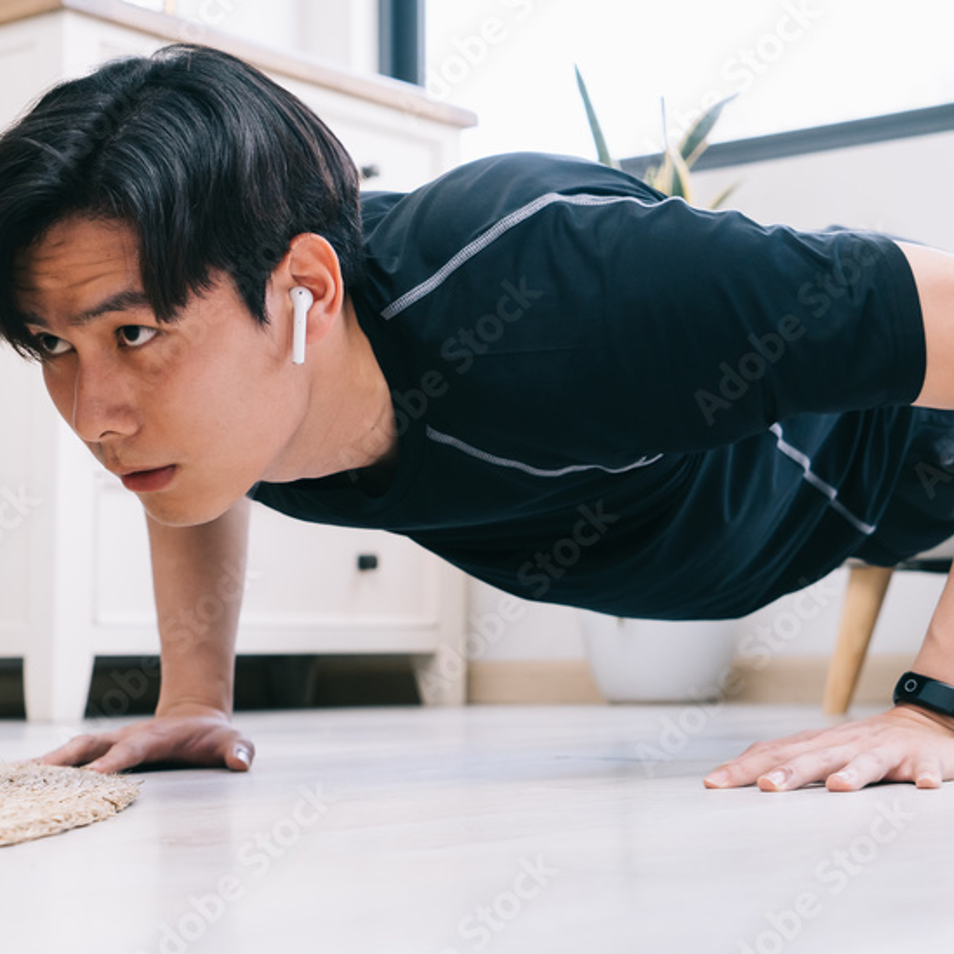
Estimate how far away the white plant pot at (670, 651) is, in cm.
274.0
